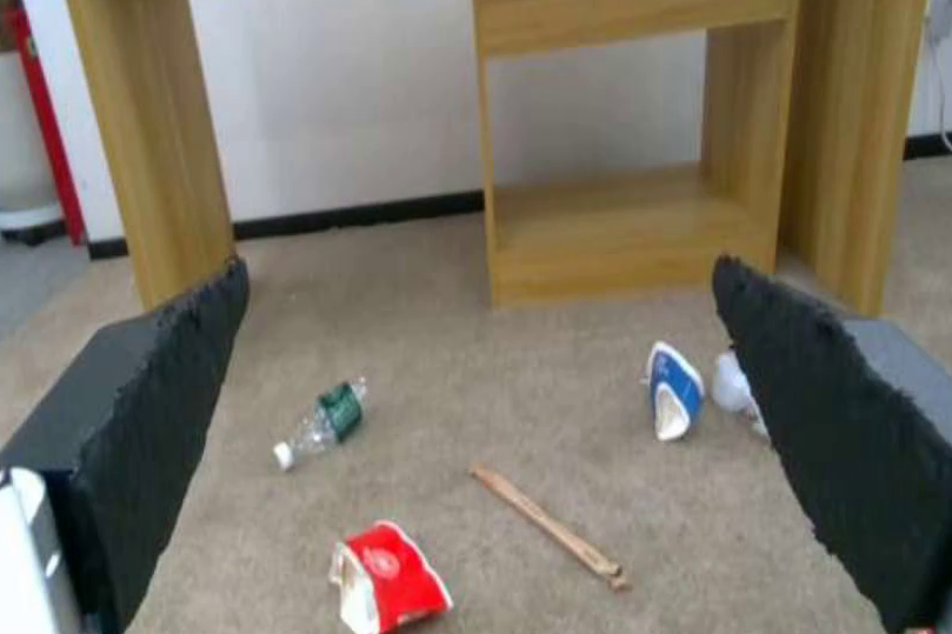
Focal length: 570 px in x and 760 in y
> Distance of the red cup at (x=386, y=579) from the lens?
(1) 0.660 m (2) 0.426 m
1
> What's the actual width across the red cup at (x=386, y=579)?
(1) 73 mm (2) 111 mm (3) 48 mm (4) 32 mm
2
